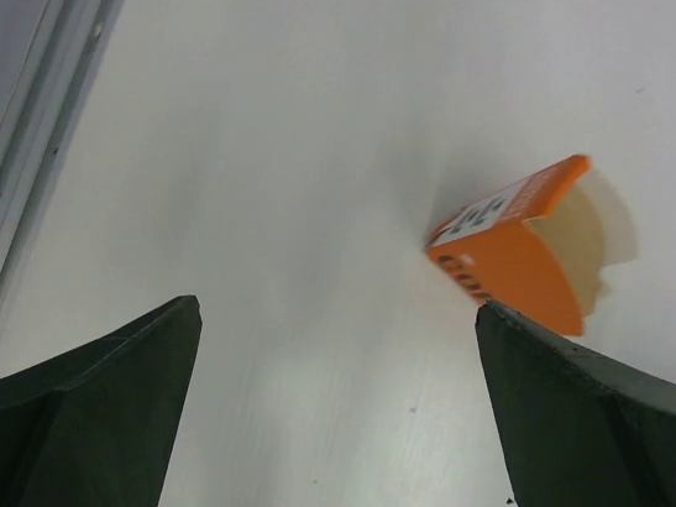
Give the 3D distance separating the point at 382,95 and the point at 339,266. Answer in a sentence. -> The estimated distance from the point at 339,266 to the point at 382,95 is 13.9 cm.
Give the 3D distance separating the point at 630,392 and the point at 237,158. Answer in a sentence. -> The estimated distance from the point at 237,158 to the point at 630,392 is 31.5 cm.
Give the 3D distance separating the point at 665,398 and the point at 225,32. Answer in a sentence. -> The estimated distance from the point at 225,32 to the point at 665,398 is 36.7 cm.
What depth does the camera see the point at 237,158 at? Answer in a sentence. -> From the lens, the point at 237,158 is about 35.4 cm away.
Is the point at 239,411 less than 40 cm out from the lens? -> Yes
